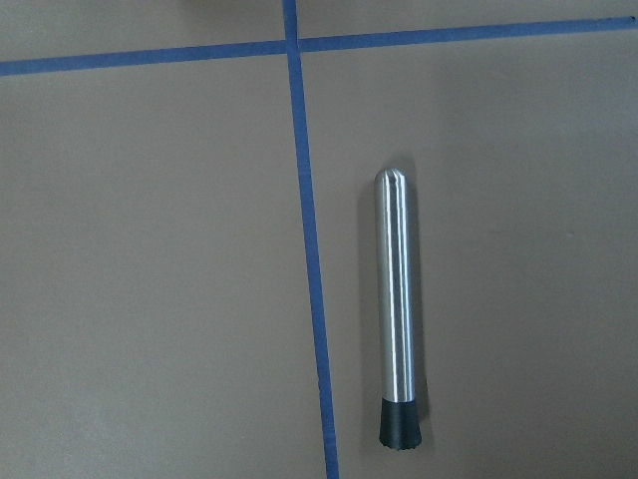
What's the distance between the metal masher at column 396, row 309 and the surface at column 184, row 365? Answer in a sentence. Taking depth into account, the metal masher at column 396, row 309 and the surface at column 184, row 365 are 0.168 m apart.
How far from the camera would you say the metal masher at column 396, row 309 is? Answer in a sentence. The camera depth at the metal masher at column 396, row 309 is 0.355 m.
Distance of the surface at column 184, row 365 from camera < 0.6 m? yes
